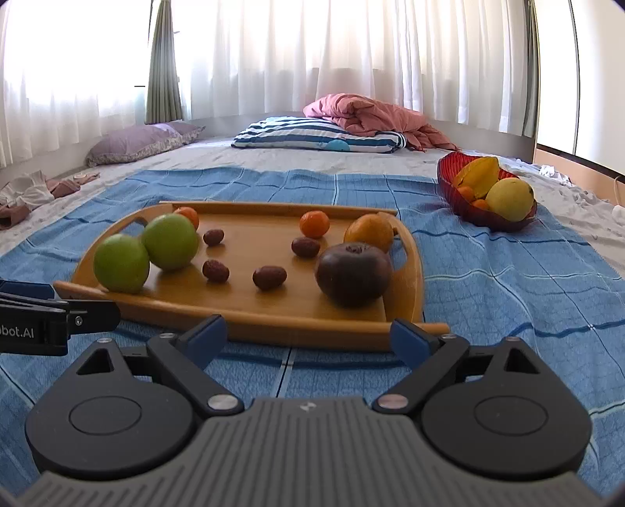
Which is the closer of the two, the red bowl at pixel 452,192 or the surface at 90,162?
Answer:
red bowl at pixel 452,192
How far away from the viewer does the surface at 272,40 sit? Measure in mm. A rough figure will do. Just the number.
Answer:
1363
Estimate how far from the lens the wooden tray at pixel 250,320 is. Measure in mm. A rough figure will do. Just the number.
Answer:
202
What's the depth to the blue cloth at pixel 508,293? Measure in mm. A rough figure will do. Just the number.
Answer:
247
The dark purple fruit at pixel 354,273 vs the surface at 295,174, which is nearer the lens?
Answer:
dark purple fruit at pixel 354,273
